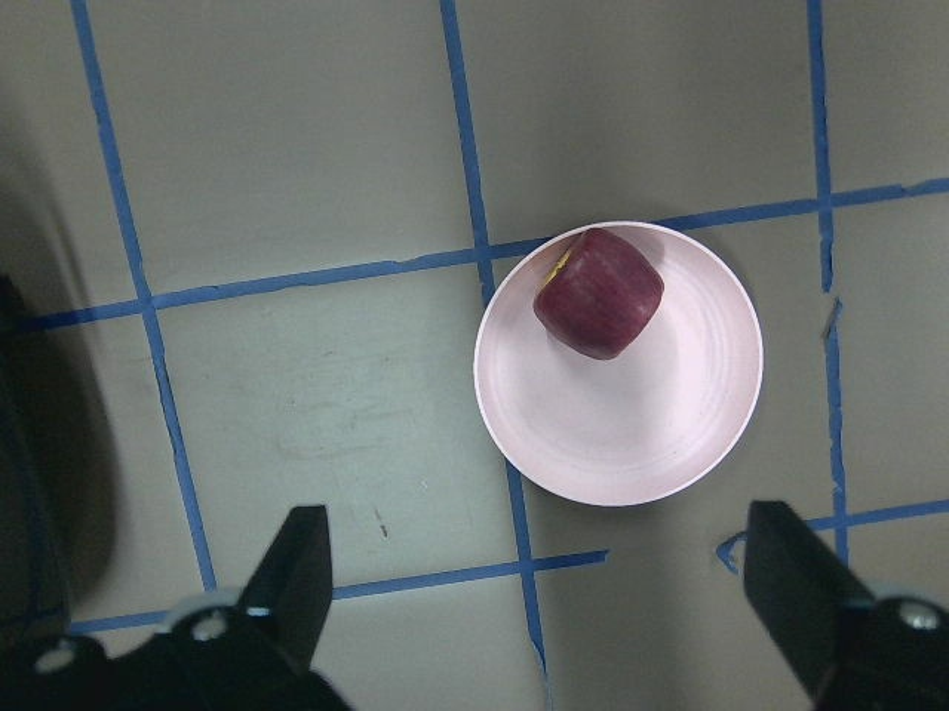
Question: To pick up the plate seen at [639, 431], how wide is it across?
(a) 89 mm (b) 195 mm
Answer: b

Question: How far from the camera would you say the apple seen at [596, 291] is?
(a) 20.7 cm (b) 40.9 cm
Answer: b

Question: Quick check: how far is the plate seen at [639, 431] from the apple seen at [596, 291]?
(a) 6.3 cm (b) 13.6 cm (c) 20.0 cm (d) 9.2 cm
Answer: b

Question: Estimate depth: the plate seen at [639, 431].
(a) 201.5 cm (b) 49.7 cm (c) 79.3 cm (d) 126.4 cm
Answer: b

